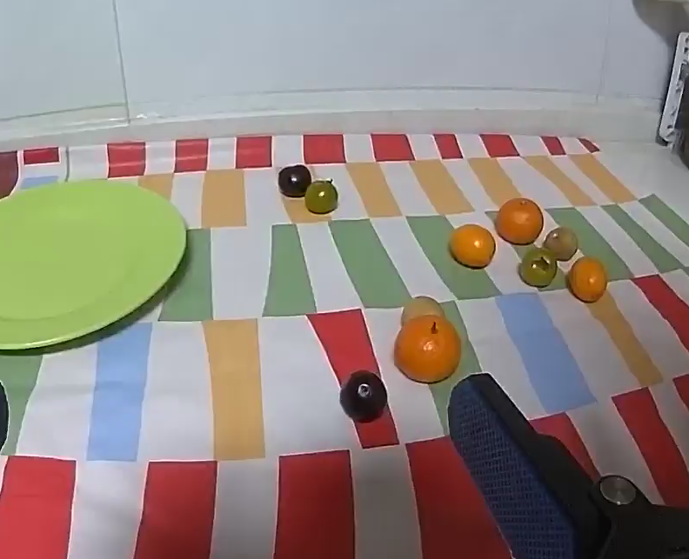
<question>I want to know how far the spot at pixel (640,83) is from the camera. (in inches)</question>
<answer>roughly 25.2 inches</answer>
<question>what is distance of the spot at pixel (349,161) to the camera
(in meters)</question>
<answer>roughly 0.550 meters</answer>
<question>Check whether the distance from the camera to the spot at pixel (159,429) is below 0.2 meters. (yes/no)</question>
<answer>no</answer>
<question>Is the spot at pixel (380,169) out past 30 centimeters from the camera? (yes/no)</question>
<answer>yes</answer>
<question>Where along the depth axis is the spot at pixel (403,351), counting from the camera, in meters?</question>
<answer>roughly 0.310 meters</answer>
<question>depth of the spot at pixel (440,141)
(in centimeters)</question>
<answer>roughly 58.5 centimeters</answer>
